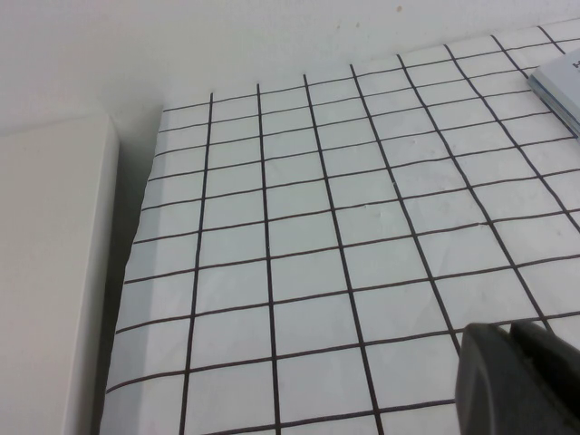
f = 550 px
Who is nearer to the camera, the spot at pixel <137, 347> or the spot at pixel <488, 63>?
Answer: the spot at pixel <137, 347>
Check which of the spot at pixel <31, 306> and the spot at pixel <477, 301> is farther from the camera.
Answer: the spot at pixel <31, 306>
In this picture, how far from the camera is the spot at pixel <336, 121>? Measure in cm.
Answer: 50.3 cm
